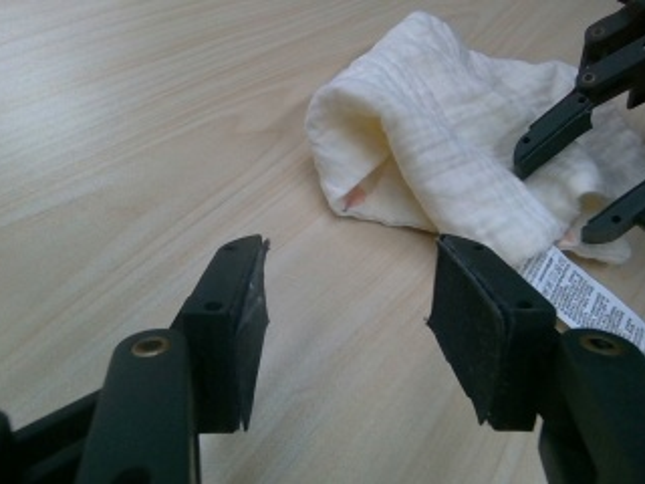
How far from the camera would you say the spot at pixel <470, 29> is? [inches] Depth: 13.1 in.
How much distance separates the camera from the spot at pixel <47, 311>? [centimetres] That's 14.0 cm.
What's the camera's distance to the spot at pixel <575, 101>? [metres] About 0.198 m from the camera.
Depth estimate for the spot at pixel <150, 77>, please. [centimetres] Around 22.0 cm.
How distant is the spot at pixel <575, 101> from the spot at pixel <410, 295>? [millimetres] The distance is about 117 mm.
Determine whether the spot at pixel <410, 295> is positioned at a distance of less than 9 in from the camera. yes
